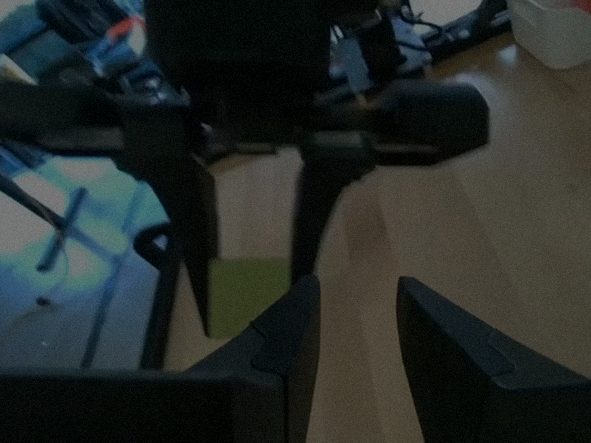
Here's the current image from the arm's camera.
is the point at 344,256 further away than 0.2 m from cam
Yes.
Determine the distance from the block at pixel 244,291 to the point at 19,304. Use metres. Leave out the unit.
2.776
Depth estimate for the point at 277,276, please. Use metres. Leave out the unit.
0.160
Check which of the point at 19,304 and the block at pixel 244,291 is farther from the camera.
point at 19,304
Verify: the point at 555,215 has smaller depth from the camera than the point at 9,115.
No.
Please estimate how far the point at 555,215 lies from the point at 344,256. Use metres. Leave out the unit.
0.212
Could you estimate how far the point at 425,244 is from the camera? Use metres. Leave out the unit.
0.403
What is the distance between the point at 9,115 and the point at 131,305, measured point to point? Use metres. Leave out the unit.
1.948
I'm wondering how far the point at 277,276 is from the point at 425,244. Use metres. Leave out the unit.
0.280
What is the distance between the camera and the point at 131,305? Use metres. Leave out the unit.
1.920
